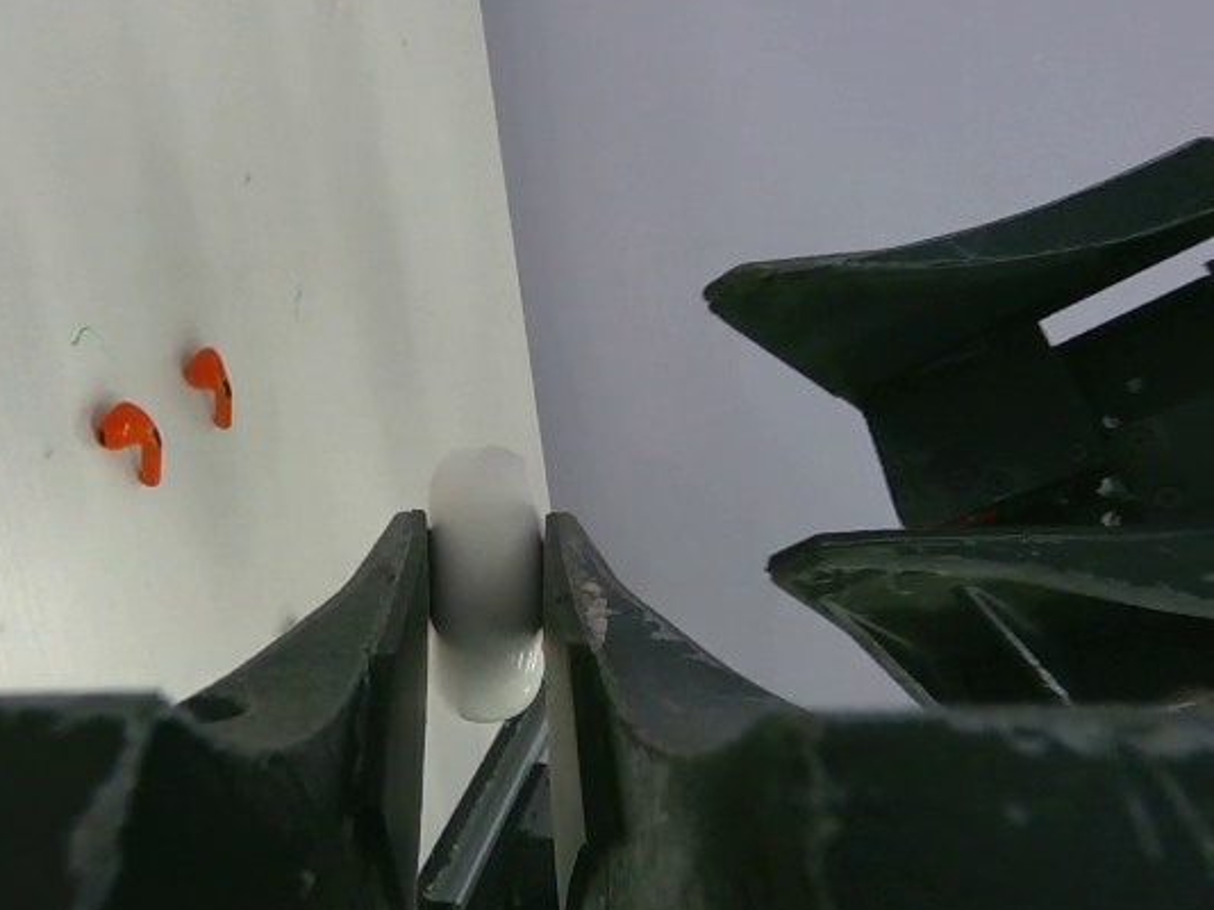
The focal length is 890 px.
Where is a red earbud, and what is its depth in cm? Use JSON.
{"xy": [126, 426], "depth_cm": 27.9}
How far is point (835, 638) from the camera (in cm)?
78.7
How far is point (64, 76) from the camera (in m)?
0.28
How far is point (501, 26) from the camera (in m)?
0.77
